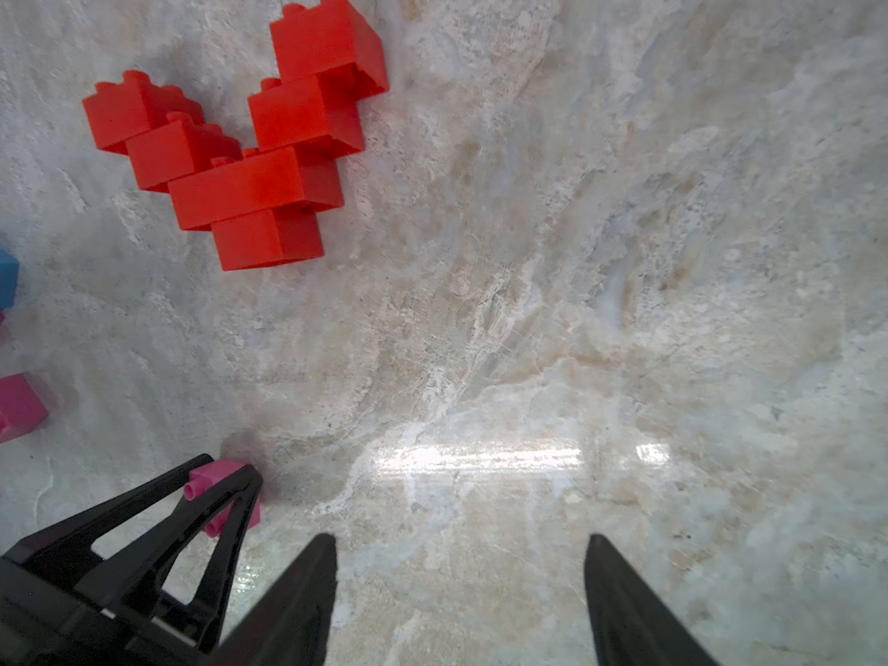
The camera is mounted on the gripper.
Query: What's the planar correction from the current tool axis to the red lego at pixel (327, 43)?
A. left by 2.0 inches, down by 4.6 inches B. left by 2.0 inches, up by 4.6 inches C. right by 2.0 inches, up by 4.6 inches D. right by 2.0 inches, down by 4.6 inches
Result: B
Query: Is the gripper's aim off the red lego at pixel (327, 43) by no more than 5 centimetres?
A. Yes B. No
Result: B
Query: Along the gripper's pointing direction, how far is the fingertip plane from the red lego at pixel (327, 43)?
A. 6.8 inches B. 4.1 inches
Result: B
